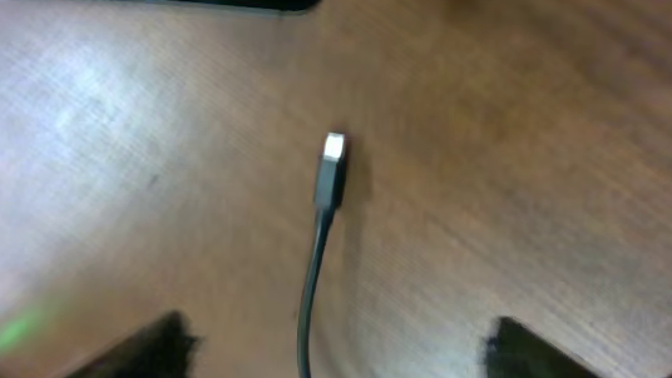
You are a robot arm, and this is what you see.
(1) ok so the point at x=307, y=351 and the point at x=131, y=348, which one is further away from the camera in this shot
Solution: point at x=307, y=351
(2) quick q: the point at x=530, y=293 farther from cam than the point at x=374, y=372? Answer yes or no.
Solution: no
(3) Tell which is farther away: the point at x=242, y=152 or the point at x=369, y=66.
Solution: point at x=242, y=152
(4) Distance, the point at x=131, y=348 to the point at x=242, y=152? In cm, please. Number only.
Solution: 9.2
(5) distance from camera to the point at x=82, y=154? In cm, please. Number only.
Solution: 17.8
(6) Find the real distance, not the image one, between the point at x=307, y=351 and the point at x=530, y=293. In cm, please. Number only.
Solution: 9.0
